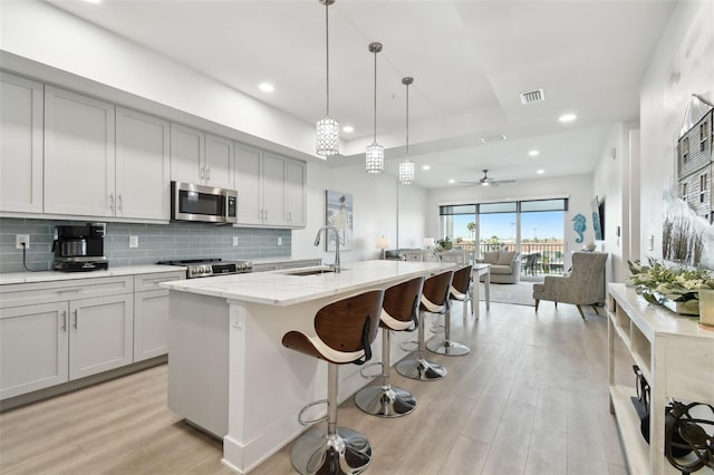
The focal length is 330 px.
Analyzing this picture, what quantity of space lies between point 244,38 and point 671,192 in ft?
10.5

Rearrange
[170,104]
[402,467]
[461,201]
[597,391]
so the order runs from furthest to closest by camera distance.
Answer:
[461,201], [170,104], [597,391], [402,467]

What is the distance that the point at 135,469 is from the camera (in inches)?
64.2

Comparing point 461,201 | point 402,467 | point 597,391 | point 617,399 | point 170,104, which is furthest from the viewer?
point 461,201

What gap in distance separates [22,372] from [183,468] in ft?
5.10

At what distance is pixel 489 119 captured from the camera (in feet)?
13.1

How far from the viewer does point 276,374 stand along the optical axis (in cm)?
180

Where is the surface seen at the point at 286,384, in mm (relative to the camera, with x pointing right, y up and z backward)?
(-400, -829, -1862)

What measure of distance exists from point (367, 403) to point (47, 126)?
3166 millimetres

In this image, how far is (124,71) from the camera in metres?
2.69

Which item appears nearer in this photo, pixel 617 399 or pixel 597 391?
pixel 617 399

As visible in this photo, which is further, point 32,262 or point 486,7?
point 32,262

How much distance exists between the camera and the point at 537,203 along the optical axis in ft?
29.7

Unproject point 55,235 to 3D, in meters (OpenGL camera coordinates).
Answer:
(-2.54, 0.01, -2.78)

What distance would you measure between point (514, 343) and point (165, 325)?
139 inches

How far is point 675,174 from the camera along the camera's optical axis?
188 centimetres

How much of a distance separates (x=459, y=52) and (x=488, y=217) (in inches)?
303

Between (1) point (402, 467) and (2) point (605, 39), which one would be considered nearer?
(1) point (402, 467)

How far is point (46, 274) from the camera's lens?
2480 millimetres

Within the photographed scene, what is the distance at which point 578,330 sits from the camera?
4.06m

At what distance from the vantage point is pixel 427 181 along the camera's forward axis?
9.21 m

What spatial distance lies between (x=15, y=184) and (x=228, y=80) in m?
1.98

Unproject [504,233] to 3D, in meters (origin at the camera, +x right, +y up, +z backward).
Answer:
(4.31, 0.11, -9.60)
